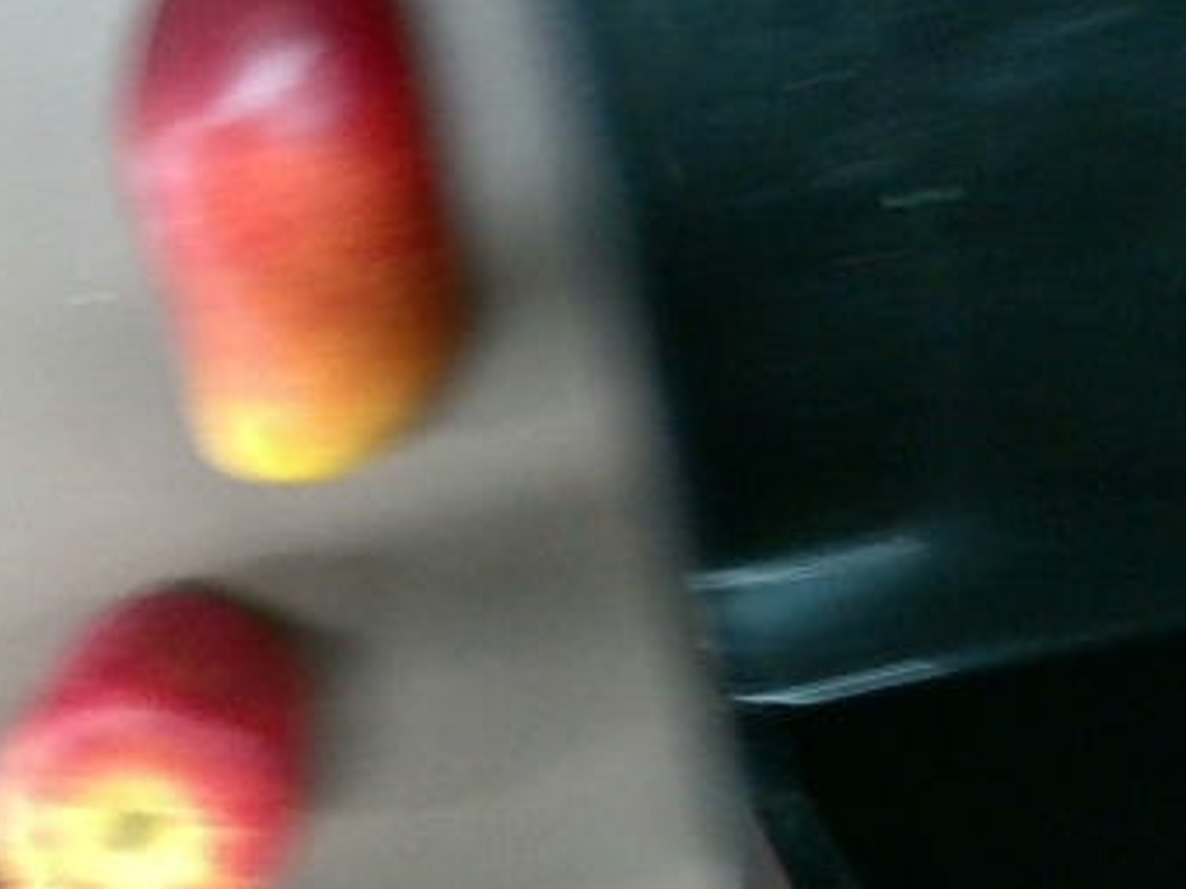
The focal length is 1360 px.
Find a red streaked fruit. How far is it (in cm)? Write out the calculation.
Position in the image: (281, 183)
Endpoints: (138, 218), (432, 154)
Apparent size = √((432 − 138)² + (218 − 154)²) = 301 px
Actual size ≈ 5.9 cm
Depth = focal length × actual size ÷ apparent size = 1360 × 5.9 ÷ 301 = 26.7 cm
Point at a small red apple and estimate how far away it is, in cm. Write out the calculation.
Position in the image: (141, 785)
Endpoints: (30, 706), (293, 838)
Apparent size = √((293 − 30)² + (838 − 706)²) = 294 px
Actual size ≈ 6.3 cm
Depth = focal length × actual size ÷ apparent size = 1360 × 6.3 ÷ 294 = 29.1 cm
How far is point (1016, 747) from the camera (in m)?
0.30
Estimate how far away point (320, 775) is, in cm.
34.4
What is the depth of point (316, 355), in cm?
26.4
